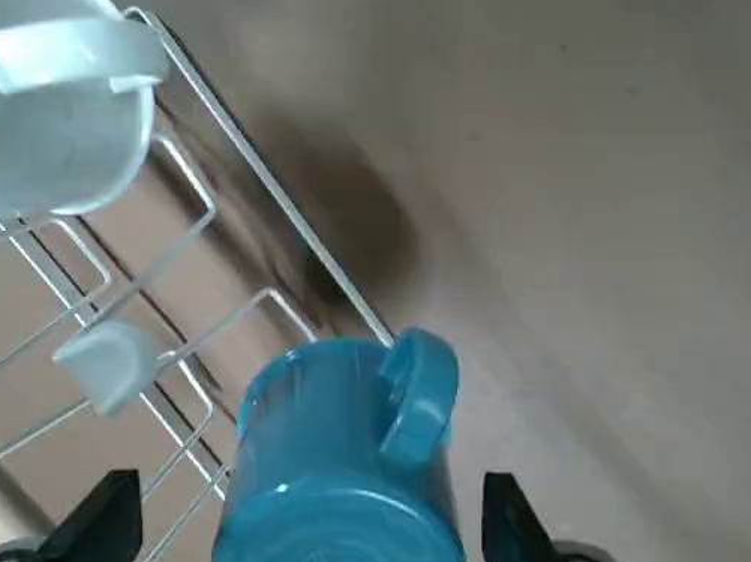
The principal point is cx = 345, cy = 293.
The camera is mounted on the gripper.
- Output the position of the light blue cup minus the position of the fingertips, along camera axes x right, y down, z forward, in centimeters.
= (0.8, 0.2, -1.8)
